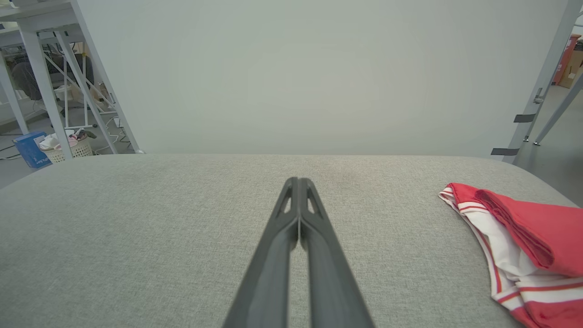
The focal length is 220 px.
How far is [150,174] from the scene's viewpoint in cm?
42.3

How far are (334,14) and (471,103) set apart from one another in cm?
39.1

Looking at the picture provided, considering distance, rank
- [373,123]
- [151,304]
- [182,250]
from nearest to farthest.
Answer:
[151,304], [182,250], [373,123]

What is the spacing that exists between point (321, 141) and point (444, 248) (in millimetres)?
456

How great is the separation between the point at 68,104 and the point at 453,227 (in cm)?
322.6

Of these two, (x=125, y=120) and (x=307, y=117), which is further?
(x=125, y=120)

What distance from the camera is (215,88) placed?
65.0 cm

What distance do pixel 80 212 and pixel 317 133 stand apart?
0.538 m

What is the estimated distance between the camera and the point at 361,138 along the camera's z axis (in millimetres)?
634

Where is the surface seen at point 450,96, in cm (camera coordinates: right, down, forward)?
(39.0, -16.0, 53.6)

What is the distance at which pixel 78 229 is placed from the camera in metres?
0.302

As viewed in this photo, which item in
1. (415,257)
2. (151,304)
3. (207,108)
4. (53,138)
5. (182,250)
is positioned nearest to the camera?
(151,304)

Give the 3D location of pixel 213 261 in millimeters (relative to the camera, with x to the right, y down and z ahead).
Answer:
(-84, 108, 245)

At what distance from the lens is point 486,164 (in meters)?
0.403

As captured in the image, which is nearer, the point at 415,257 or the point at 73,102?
the point at 415,257

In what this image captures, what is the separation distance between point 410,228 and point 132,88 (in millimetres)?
852

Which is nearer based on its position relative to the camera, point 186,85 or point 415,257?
point 415,257

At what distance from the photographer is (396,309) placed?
0.192 metres

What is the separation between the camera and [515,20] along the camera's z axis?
1.431 feet

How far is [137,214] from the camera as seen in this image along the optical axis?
0.319 metres

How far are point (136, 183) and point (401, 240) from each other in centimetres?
42.7

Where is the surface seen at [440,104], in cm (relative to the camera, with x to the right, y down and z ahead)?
(37.3, -14.5, 55.0)

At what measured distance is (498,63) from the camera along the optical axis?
48.0cm
